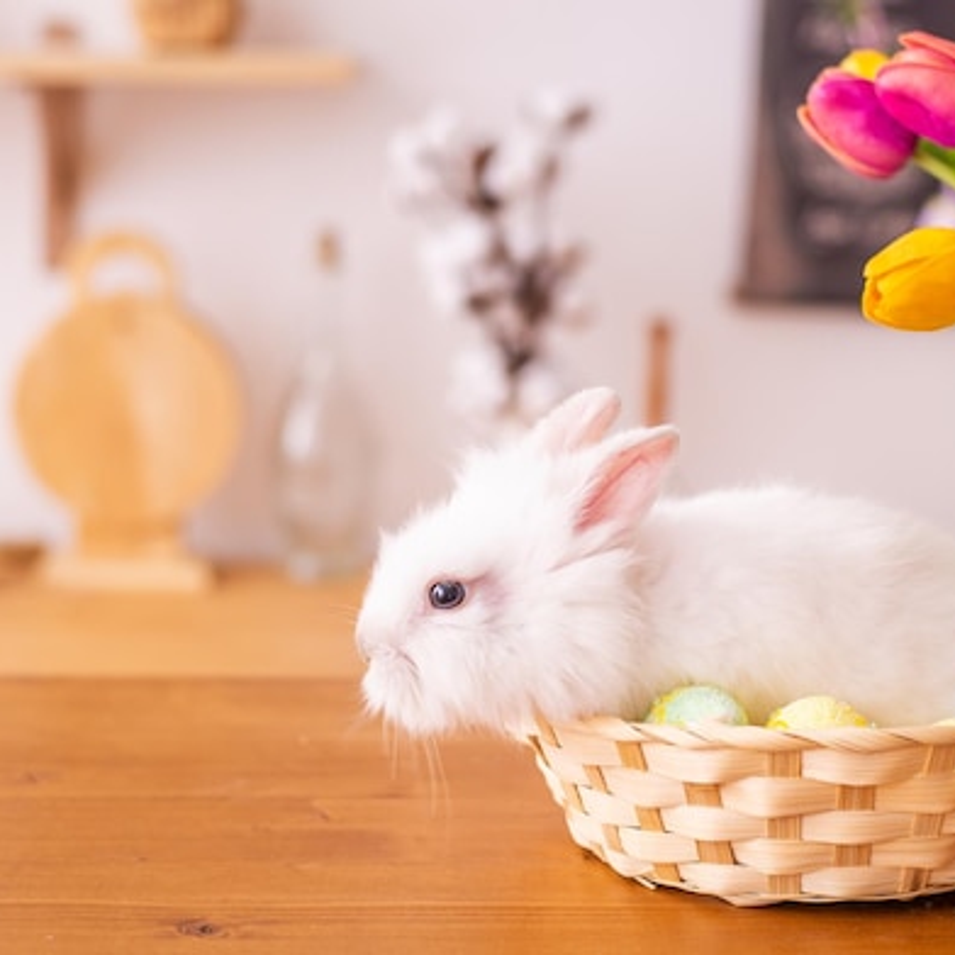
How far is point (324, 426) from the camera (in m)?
2.064
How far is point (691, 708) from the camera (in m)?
0.901
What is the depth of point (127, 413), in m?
2.035
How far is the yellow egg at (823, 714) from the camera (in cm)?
90.1
